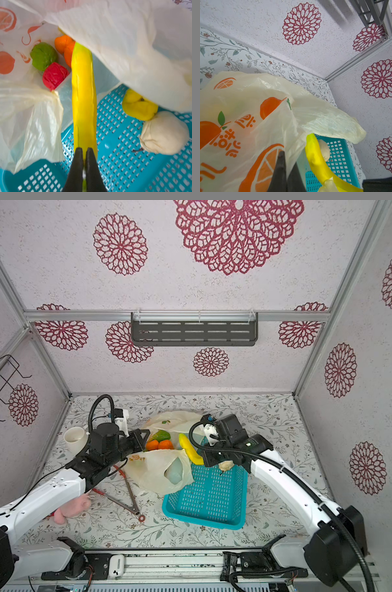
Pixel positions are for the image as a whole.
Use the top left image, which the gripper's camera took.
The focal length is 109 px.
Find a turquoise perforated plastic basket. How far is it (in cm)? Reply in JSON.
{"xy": [148, 166], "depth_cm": 23.1}
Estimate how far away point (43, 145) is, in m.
0.129
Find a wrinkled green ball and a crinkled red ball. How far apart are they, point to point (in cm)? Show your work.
Wrinkled green ball: at (44, 55), depth ≈ 28.3 cm
Crinkled red ball: at (55, 75), depth ≈ 26.3 cm
Gap in the image plane ≈ 6.2 cm
Depth gap = 28.3 − 26.3 = 2.0 cm
Straight-line distance = √(gap in the image plane² + depth gap²) = √(6.2² + 2.0²) = 6.5 cm
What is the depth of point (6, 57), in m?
0.207
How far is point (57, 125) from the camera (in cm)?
13.1
